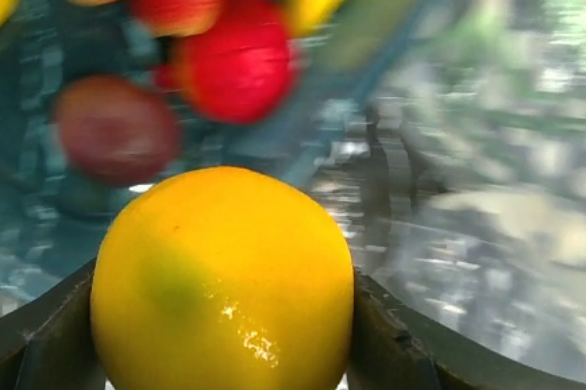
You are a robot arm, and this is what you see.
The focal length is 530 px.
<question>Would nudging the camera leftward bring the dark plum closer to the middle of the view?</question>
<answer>yes</answer>
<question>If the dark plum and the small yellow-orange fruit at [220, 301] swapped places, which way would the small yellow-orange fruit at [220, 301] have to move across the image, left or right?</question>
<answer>left</answer>
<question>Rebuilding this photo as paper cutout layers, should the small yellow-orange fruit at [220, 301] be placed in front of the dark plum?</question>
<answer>yes</answer>
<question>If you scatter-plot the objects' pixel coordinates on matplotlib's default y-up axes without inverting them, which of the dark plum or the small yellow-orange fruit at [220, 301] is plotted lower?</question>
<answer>the dark plum</answer>
